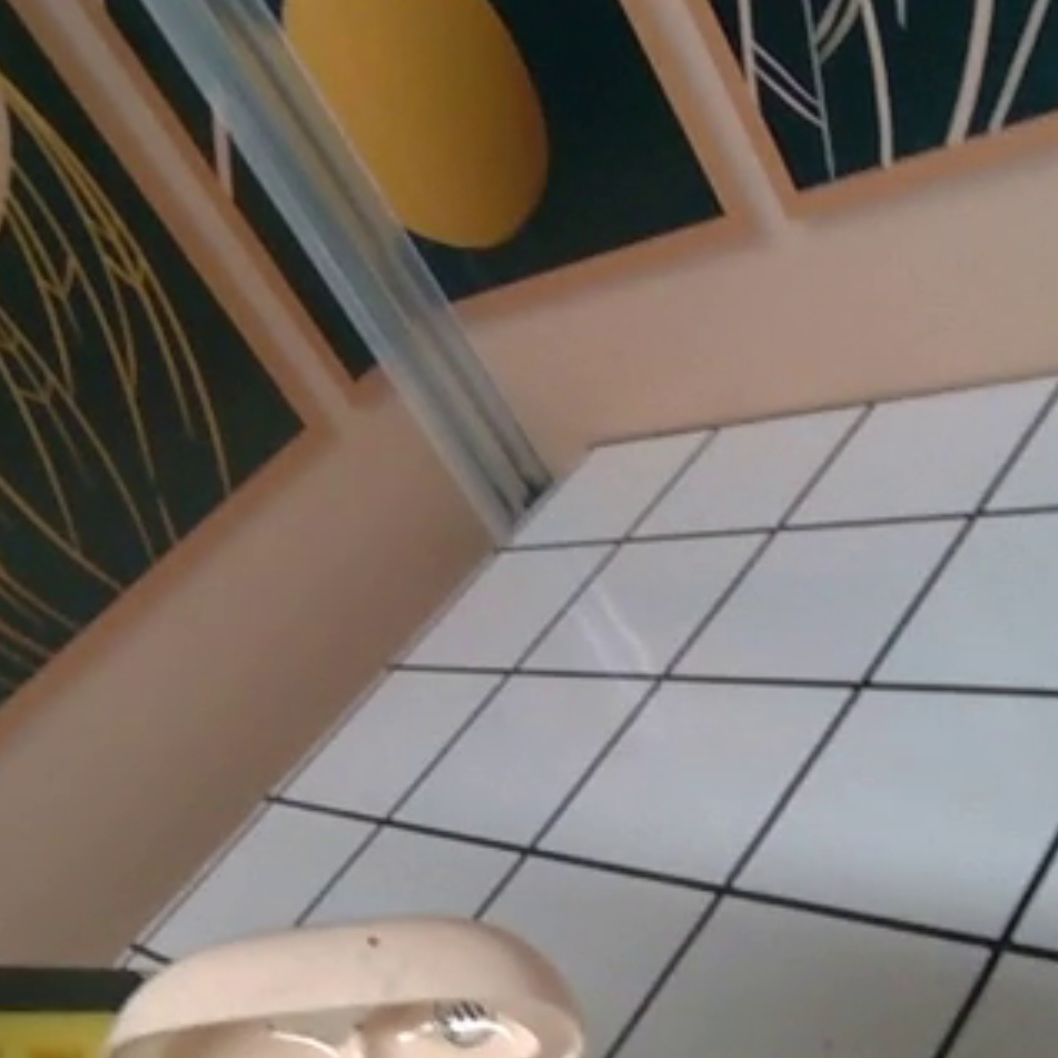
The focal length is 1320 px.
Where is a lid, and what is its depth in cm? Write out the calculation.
Position in the image: (362, 1012)
Edge pixels: (109, 1045), (570, 993)
Apparent span = √((570 − 109)² + (1045 − 993)²) = 464 px
Physical span ≈ 5.0 cm
Depth = focal length × physical span ÷ apparent span = 1320 × 5.0 ÷ 464 = 14.2 cm
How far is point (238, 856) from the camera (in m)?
0.654
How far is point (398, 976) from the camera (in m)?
0.135
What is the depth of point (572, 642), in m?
0.631
